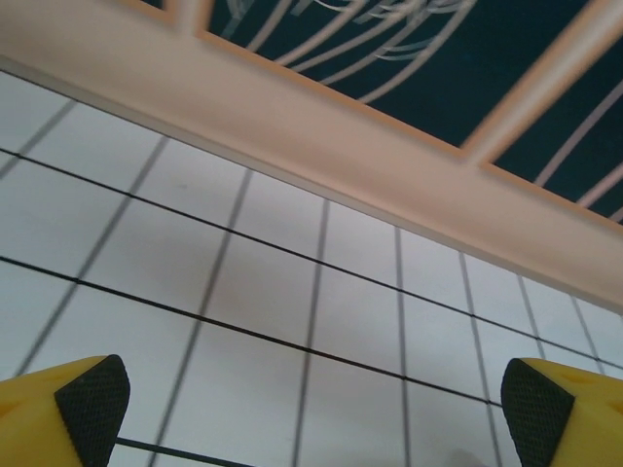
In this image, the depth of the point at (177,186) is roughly 39.7 cm.
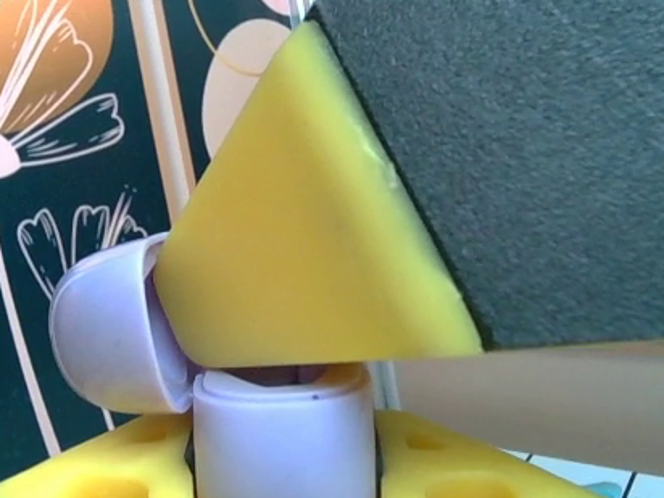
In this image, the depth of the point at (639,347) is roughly 68.9 cm.
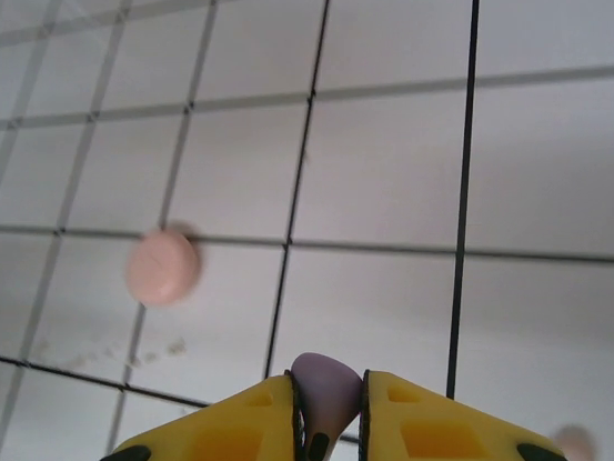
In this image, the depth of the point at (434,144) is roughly 24.7 cm.
